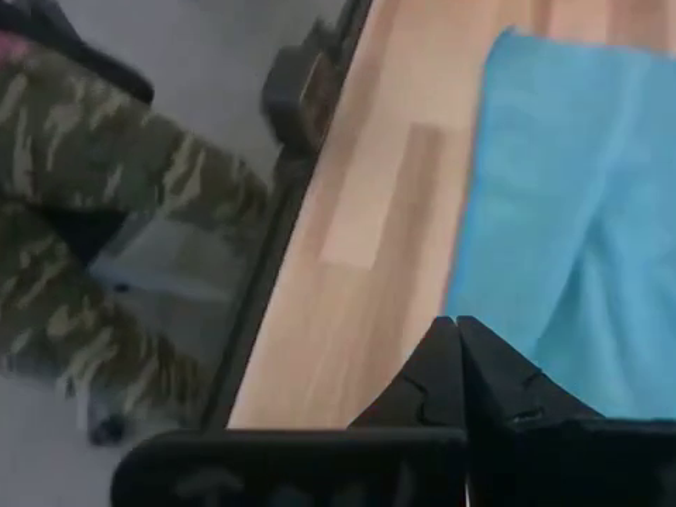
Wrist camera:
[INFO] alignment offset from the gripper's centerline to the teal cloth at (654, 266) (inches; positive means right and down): (5.4, 1.8)
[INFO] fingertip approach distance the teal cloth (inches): 6.2
